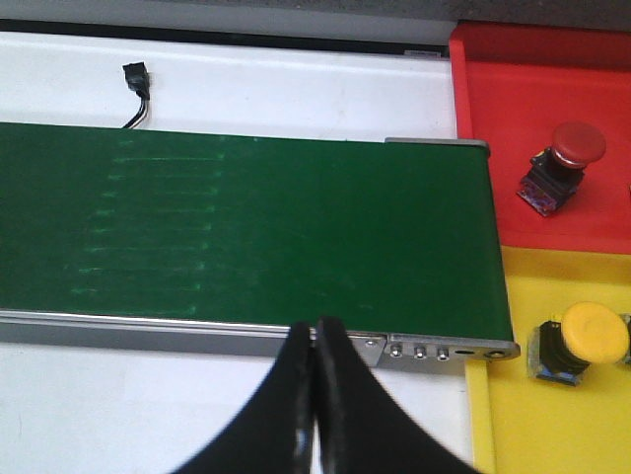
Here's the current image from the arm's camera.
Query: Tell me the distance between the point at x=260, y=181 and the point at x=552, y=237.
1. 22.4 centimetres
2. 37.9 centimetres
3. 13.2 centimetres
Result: 1
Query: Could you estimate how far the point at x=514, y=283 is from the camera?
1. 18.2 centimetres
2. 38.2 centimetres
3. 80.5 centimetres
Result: 2
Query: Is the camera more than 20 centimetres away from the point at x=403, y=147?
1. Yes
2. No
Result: 1
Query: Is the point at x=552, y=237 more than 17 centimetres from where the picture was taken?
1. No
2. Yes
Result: 2
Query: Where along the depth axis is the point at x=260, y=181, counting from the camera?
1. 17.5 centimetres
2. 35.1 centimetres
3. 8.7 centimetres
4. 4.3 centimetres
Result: 2
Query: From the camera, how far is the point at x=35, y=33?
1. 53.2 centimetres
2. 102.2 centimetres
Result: 1
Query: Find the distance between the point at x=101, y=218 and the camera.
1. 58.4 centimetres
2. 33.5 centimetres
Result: 2
